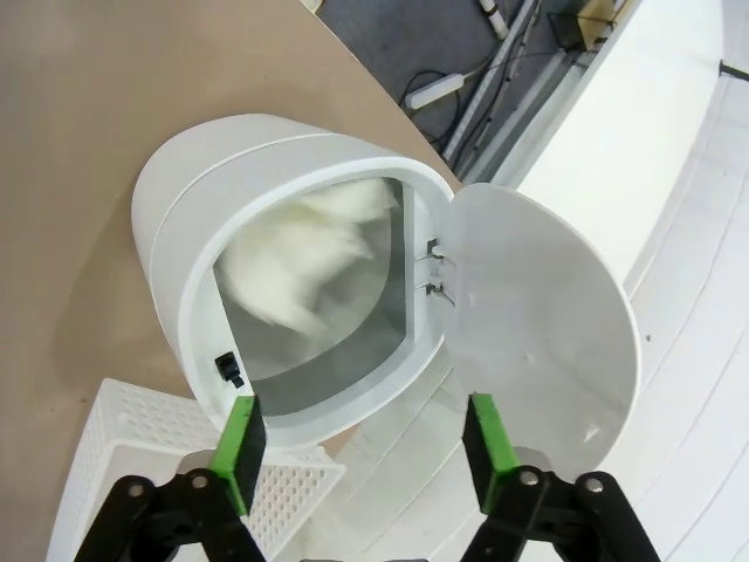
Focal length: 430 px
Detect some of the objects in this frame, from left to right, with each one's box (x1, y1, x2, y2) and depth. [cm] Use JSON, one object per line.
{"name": "white plastic basket", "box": [47, 379, 345, 562], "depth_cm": 21.3}
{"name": "white toy washing machine", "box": [132, 115, 639, 464], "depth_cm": 14.8}
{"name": "white power strip", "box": [405, 73, 465, 110], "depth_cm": 141.8}

